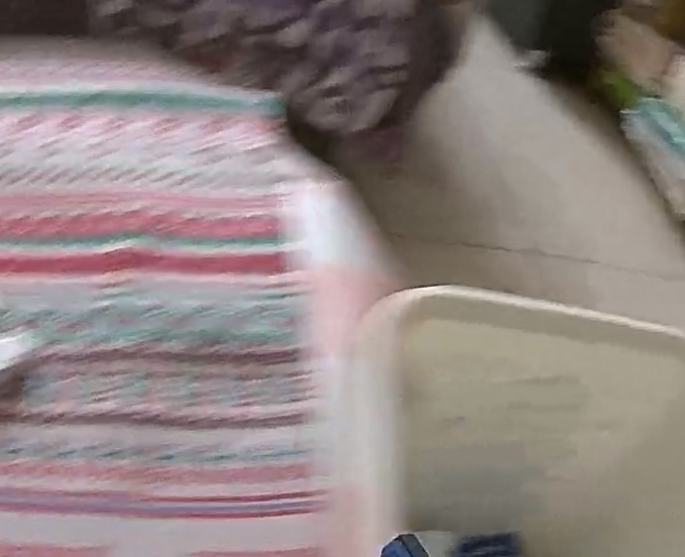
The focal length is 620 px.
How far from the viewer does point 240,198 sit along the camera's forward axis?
31.4 centimetres

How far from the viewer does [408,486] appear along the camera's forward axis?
0.39m

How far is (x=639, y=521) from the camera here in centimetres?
34.4

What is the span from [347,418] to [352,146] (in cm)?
35.7

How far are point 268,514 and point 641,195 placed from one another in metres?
0.97

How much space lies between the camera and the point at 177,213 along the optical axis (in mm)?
295

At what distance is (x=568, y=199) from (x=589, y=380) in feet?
2.08

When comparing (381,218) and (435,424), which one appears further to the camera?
(381,218)

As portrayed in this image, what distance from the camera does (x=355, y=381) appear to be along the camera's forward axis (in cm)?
24.1

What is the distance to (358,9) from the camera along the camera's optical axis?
494mm

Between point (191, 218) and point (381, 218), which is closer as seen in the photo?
point (191, 218)

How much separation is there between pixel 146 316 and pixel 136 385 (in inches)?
1.38

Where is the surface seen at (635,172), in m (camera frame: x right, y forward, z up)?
(0.535, 1.026, 0.207)

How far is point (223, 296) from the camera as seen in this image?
260 millimetres

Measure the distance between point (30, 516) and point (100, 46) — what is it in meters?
0.39

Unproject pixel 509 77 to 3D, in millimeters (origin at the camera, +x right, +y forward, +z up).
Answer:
(356, 1198, 413)

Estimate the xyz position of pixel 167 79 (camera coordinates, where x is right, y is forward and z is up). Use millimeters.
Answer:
(-113, 404, 141)

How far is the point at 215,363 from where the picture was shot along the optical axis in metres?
0.23

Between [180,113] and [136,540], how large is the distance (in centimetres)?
26.8

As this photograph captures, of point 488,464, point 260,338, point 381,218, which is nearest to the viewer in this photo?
point 260,338

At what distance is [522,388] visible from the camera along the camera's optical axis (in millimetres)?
328

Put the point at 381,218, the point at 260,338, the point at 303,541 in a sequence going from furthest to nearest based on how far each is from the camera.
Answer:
the point at 381,218 > the point at 260,338 > the point at 303,541

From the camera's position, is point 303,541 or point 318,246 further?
point 318,246
